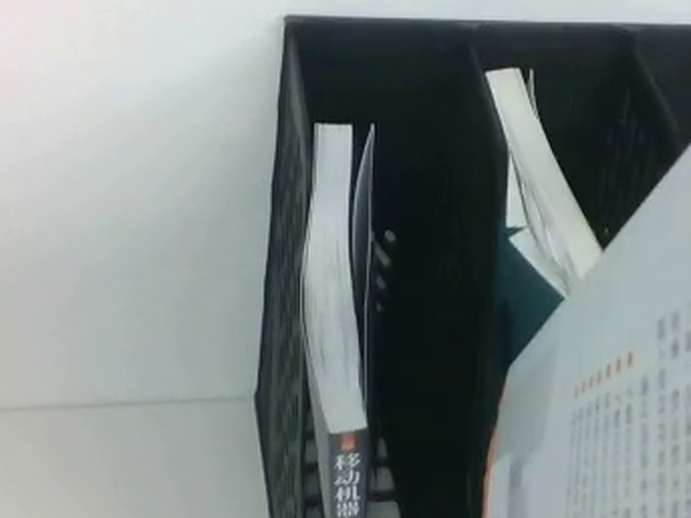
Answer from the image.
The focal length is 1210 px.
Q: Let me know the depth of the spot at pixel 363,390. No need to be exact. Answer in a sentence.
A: The spot at pixel 363,390 sits 17 inches from the camera.
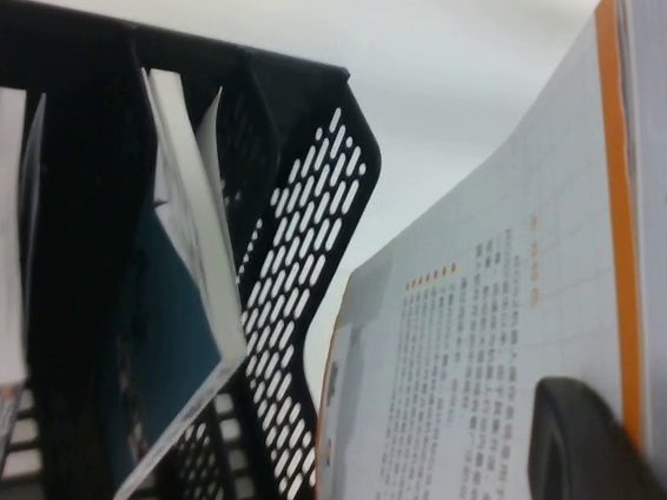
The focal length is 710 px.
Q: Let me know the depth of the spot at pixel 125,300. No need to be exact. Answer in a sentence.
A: The spot at pixel 125,300 sits 17 inches from the camera.
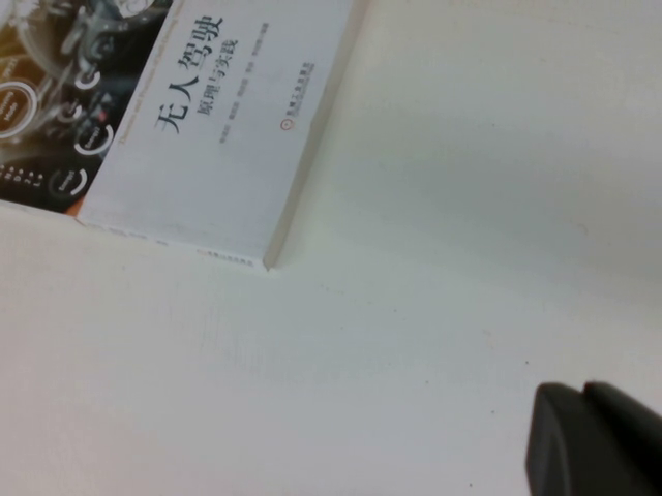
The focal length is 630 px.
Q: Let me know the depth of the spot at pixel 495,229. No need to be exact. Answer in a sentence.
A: The spot at pixel 495,229 sits 12 inches from the camera.
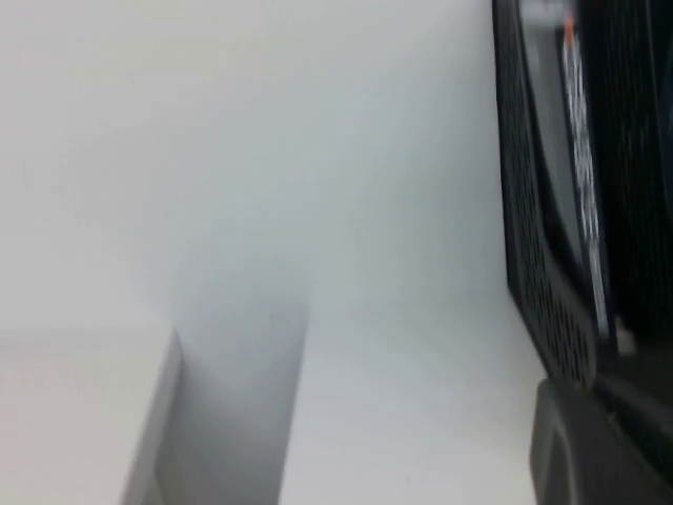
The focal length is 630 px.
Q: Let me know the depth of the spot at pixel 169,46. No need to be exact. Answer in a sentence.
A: The spot at pixel 169,46 sits 21 inches from the camera.
